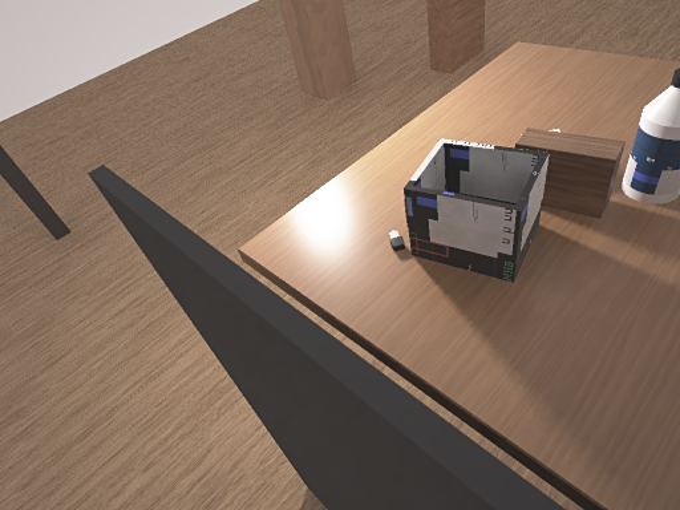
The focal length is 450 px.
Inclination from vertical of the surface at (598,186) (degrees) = 0
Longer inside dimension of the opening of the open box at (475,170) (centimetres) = 12
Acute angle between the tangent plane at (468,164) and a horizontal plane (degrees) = 90
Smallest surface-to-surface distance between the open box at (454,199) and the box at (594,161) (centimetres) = 4
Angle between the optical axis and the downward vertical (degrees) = 47
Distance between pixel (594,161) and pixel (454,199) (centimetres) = 19
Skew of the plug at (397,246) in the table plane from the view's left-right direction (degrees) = 80
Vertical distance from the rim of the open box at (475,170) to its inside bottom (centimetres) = 11
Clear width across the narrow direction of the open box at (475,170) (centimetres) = 10
